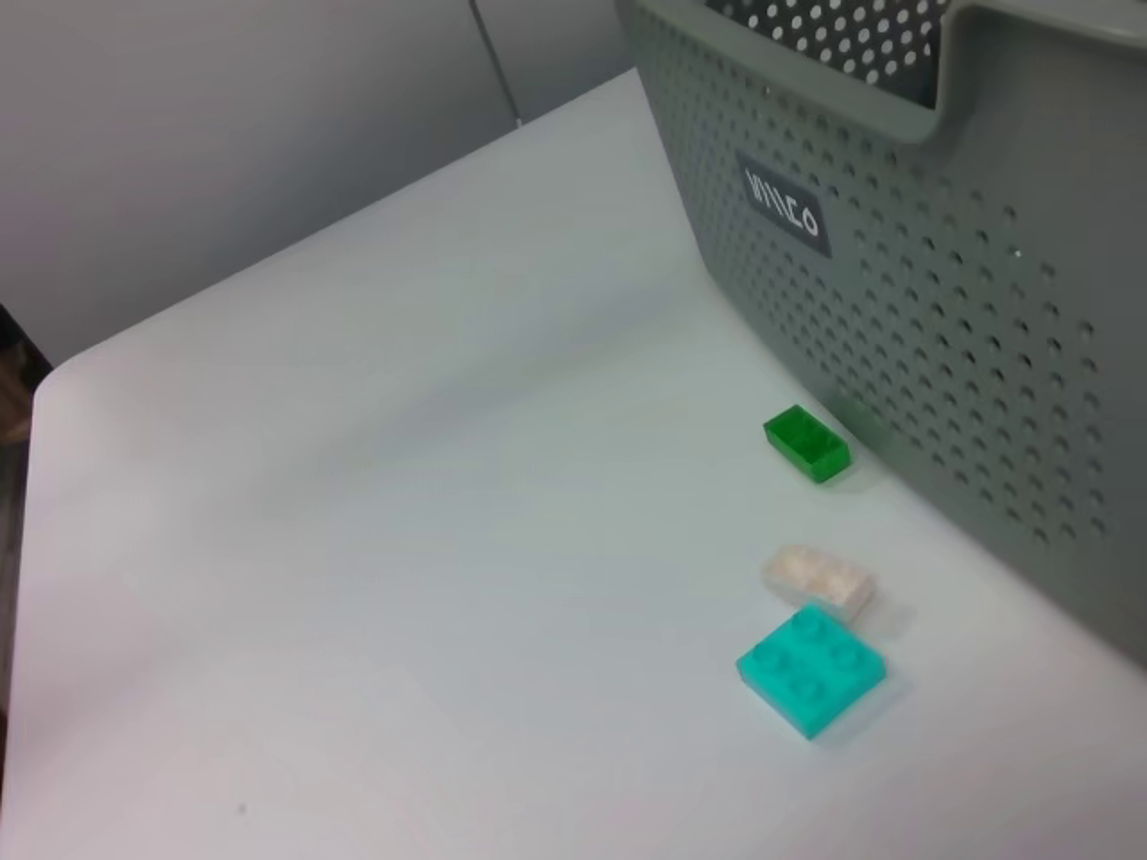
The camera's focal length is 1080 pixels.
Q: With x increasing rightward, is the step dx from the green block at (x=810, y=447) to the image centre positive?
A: no
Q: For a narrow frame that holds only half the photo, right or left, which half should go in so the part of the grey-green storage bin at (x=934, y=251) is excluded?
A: left
